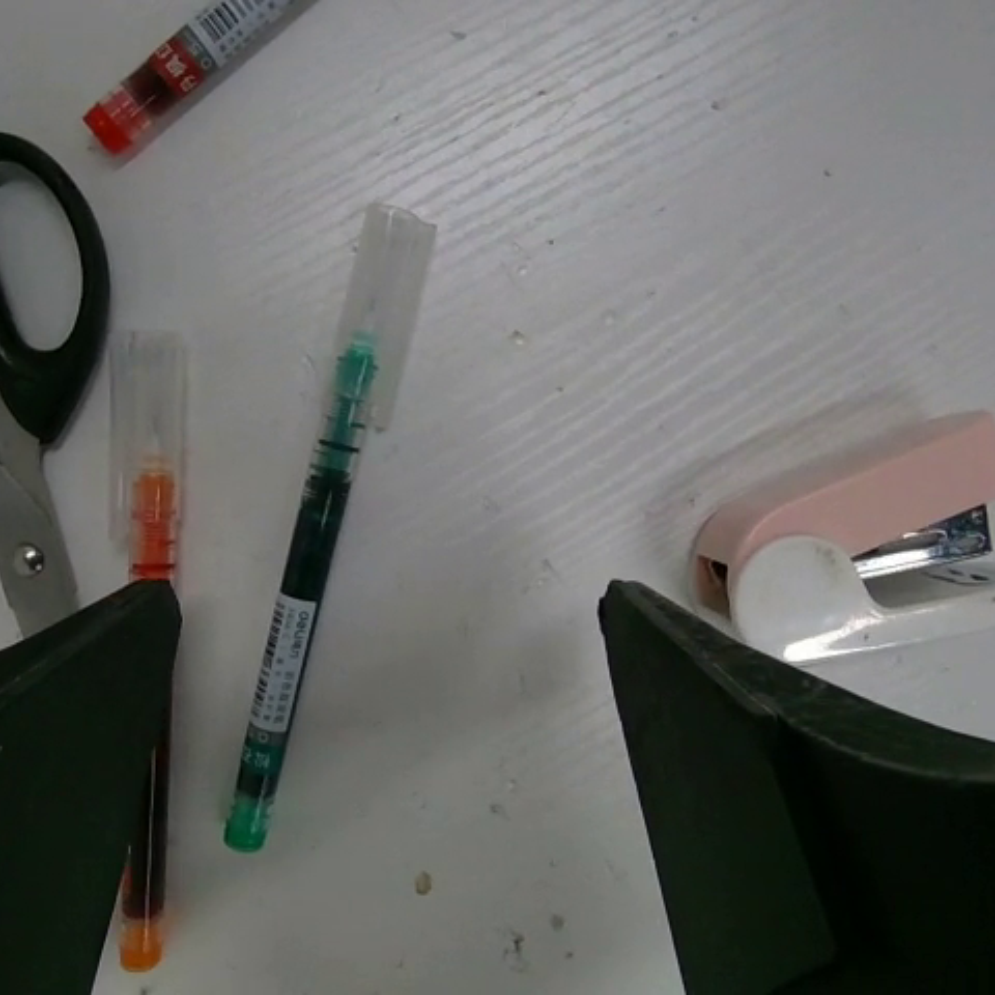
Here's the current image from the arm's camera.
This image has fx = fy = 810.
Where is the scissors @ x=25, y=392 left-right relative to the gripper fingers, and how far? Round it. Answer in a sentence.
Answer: My estimate is 0.08 metres to the left.
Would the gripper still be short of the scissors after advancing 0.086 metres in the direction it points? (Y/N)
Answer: N
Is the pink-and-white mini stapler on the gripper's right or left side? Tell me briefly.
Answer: right
